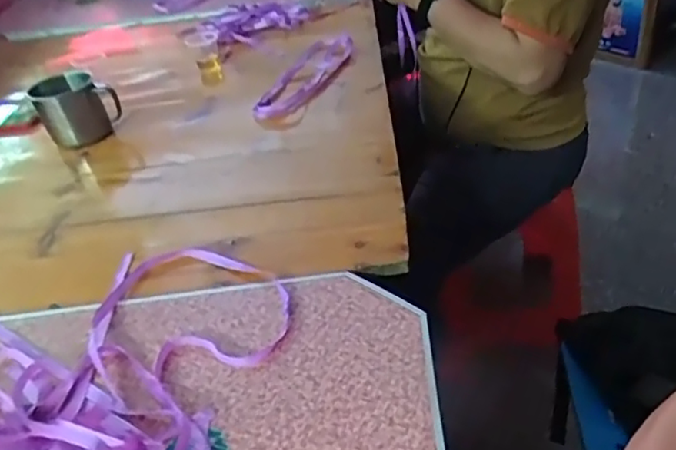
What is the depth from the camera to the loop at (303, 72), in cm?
99.3
